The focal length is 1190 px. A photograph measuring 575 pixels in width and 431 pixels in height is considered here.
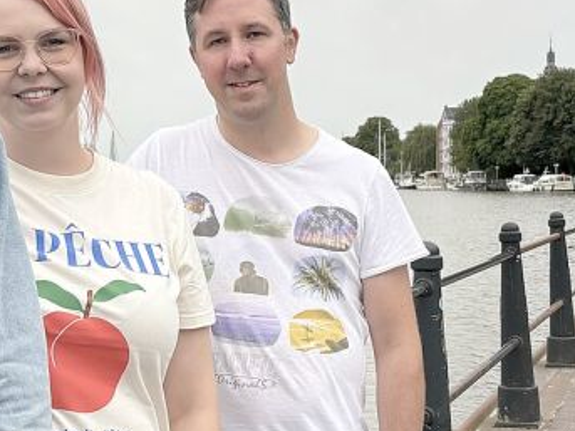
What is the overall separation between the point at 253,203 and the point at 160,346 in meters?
0.54

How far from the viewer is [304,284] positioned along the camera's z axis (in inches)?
88.7

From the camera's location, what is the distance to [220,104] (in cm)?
226

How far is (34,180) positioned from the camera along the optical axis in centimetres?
181

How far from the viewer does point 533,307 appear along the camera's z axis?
15.0 m

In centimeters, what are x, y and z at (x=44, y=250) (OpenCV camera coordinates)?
(-36, 5, 176)

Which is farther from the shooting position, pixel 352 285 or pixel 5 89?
pixel 352 285

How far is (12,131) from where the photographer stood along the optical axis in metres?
1.81

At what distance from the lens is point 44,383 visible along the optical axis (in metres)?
1.50

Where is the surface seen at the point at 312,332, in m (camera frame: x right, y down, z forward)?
(0.05, 0.22, 2.25)

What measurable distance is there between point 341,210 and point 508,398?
189 inches

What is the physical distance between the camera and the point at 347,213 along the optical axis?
2.30 m

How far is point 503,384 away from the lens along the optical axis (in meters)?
6.89

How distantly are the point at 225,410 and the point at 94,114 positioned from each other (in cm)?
65

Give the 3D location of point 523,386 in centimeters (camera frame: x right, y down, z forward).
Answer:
(134, 97, 683)

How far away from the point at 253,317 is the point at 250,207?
0.21 m

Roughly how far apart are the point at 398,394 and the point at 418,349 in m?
0.12

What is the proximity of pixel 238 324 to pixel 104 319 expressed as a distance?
0.51 m

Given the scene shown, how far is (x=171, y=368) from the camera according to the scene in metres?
1.87

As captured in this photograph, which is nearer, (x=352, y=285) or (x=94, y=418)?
(x=94, y=418)

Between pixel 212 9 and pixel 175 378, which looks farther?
pixel 212 9
